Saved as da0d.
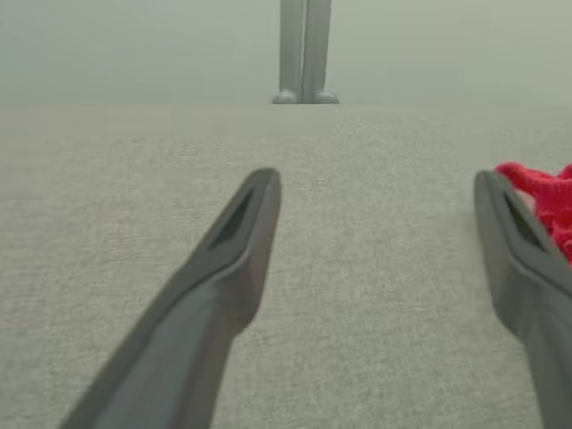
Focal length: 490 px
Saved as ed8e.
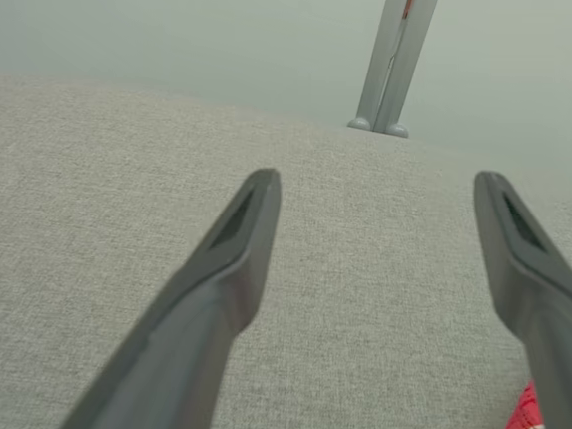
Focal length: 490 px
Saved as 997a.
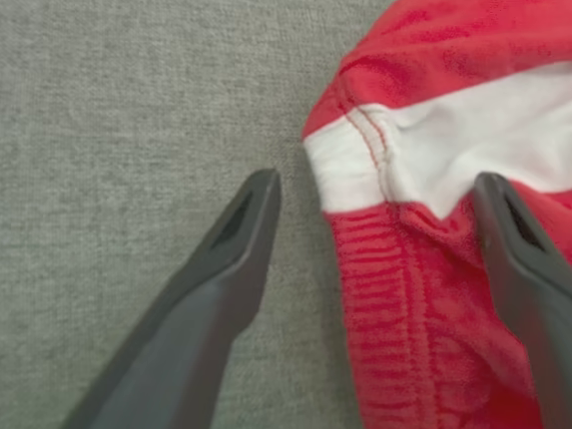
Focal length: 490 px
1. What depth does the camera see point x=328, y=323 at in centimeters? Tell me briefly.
The distance from the camera to point x=328, y=323 is 11.9 centimetres.
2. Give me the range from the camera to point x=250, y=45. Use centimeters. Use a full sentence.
The distance from the camera to point x=250, y=45 comes out to 13.5 centimetres.
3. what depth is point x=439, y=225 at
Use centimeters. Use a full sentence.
The estimated depth of point x=439, y=225 from the camera is 9.6 centimetres.
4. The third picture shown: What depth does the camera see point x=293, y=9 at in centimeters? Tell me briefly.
Point x=293, y=9 appears at a camera distance of 14.3 centimetres.
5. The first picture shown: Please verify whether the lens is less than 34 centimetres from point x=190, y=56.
no
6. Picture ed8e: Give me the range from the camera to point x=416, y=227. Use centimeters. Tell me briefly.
Point x=416, y=227 appears at a camera distance of 33.6 centimetres.
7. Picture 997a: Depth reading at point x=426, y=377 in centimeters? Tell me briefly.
From the lens, point x=426, y=377 is about 9.9 centimetres away.
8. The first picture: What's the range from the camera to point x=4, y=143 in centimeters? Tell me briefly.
The camera sees point x=4, y=143 at a depth of 37.2 centimetres.
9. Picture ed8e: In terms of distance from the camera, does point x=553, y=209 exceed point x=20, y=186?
yes
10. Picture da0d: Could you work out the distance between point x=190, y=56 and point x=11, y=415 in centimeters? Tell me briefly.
The straight-line distance between point x=190, y=56 and point x=11, y=415 is 59.1 centimetres.
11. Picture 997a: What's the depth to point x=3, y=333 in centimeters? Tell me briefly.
The range from the camera to point x=3, y=333 is 10.3 centimetres.
